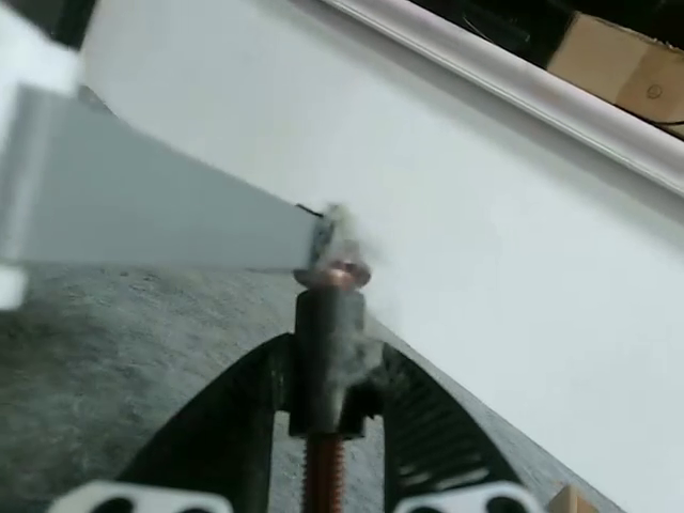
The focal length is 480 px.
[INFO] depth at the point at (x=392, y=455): 8.7 centimeters
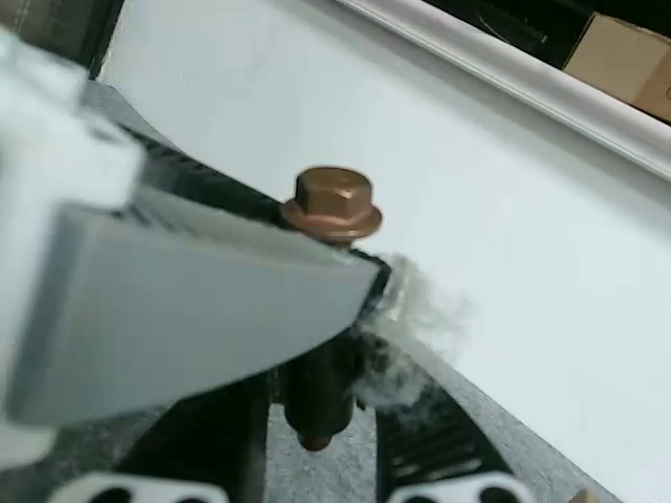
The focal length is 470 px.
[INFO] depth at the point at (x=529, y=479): 37.1 centimeters
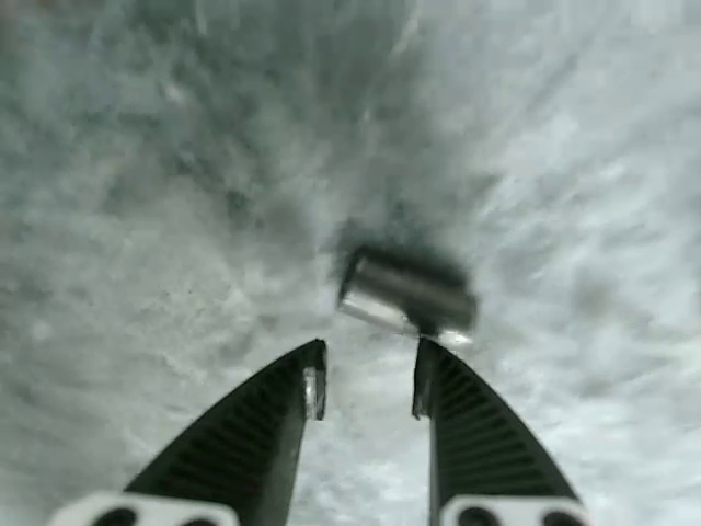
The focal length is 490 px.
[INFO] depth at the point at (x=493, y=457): 8.8 centimeters
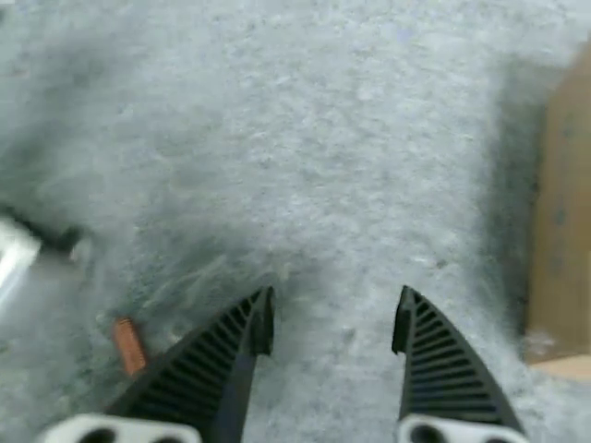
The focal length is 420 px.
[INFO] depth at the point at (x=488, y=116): 23.2 centimeters
